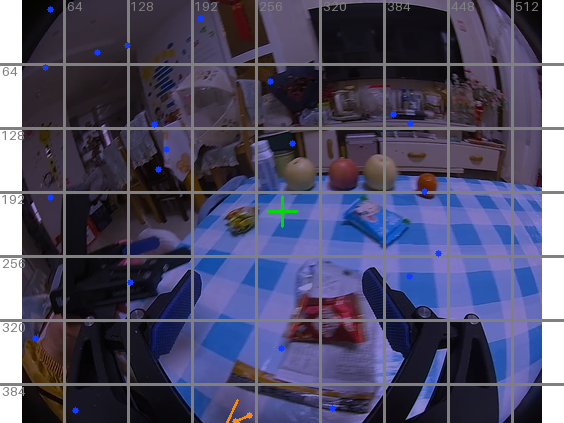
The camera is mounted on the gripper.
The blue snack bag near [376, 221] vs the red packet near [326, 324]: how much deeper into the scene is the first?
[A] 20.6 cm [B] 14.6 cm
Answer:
B
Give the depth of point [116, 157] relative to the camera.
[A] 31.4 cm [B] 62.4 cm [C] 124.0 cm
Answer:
C
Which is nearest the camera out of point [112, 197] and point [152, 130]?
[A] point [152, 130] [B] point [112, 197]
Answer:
A
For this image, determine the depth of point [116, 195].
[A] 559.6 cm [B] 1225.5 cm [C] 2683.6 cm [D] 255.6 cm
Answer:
D
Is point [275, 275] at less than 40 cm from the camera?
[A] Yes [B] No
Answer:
A
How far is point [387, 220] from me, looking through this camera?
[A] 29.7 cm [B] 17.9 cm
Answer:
A
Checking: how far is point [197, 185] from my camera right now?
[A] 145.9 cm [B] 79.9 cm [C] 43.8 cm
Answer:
A
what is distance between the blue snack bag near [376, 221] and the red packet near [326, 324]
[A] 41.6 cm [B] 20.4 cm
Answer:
B
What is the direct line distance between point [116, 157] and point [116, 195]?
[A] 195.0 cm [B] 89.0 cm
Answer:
A
